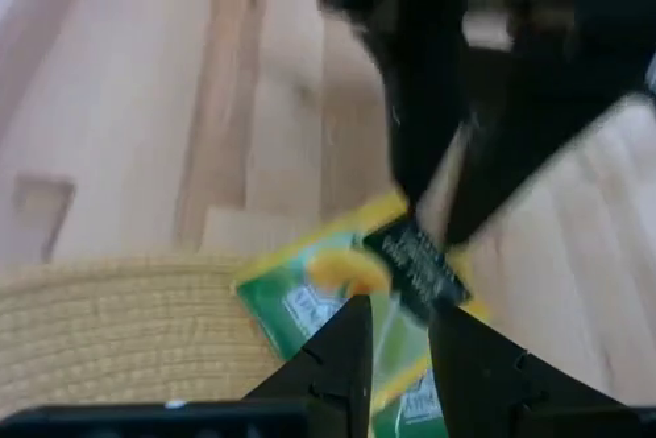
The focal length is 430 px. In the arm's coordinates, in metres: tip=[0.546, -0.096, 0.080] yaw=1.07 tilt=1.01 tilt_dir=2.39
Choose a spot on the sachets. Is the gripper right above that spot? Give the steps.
Sachets: at (324, 285)
Where the gripper would land: (341, 377)
Error right in the image ≈ -0.013 m
Error up in the image ≈ 0.025 m
Image right, in the arm's axes = (cos(yaw), sin(yaw)) = (cos(1.07), sin(1.07)) = (0.480, 0.877)
Image up, in the arm's axes = (-sin(yaw), cos(yaw)) = (-0.877, 0.480)
Move = error right × image right + error up × image up = -0.013 × (0.480, 0.877) + 0.025 × (-0.877, 0.480) = (-0.028, 0.001) m
Target = tip + move = (0.546, -0.096) + (-0.028, 0.001) = (0.518, -0.095) m
Length of the move = √((-0.028)² + 0.001²) = 0.028 m
Lined up (within 0.02 m)? 0.028 ≥ 0.02, so no
